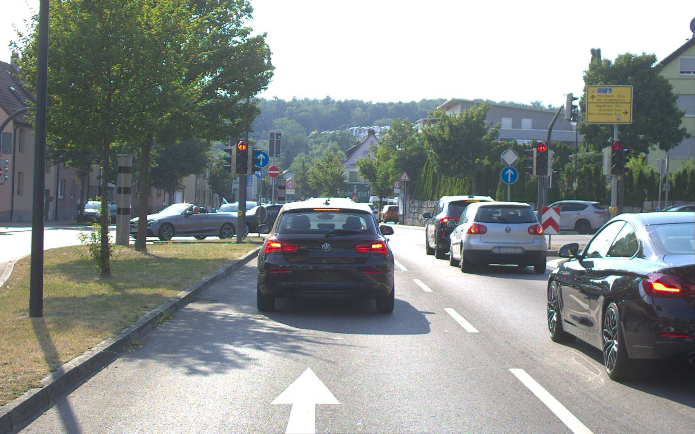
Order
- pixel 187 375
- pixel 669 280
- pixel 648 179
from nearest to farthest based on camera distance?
pixel 669 280 → pixel 187 375 → pixel 648 179

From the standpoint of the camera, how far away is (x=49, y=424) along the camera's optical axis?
807 cm

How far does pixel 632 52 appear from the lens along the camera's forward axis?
68752mm

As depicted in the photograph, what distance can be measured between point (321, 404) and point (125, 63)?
10.7 metres

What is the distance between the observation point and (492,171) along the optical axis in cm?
7821

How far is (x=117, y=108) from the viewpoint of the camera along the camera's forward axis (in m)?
19.5

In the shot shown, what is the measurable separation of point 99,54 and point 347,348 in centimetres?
808

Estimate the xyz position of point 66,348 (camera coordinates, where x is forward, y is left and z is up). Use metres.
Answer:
(10.70, 2.41, -1.16)

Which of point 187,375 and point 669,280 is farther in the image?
point 187,375

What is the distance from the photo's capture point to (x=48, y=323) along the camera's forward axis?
12.5 m

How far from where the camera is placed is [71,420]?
325 inches

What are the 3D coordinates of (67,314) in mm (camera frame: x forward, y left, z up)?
(13505, 3029, -1107)

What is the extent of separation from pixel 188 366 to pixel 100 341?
1.07 m

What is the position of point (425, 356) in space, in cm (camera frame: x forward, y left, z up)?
(1171, -76, -135)

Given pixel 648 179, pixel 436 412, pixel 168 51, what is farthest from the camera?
pixel 648 179

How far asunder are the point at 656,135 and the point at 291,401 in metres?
61.3

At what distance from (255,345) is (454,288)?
28.5 ft

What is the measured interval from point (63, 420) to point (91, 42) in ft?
36.6

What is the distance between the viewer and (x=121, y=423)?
8.12m

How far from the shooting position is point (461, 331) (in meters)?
14.0

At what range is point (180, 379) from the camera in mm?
10040

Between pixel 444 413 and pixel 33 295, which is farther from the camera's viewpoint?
pixel 33 295

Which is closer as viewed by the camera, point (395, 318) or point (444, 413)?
point (444, 413)
